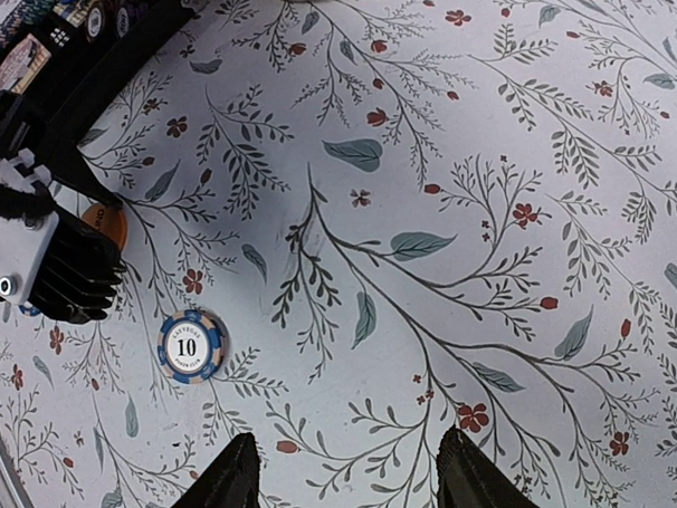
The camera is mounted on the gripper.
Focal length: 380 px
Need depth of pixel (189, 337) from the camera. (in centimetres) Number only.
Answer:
18.9
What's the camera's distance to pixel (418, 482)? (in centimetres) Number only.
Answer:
16.3
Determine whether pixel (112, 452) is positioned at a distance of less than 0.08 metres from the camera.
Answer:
nope
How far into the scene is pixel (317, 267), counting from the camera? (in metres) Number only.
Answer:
0.193
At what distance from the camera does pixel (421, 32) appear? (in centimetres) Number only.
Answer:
21.4
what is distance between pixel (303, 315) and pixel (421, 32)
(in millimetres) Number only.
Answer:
189
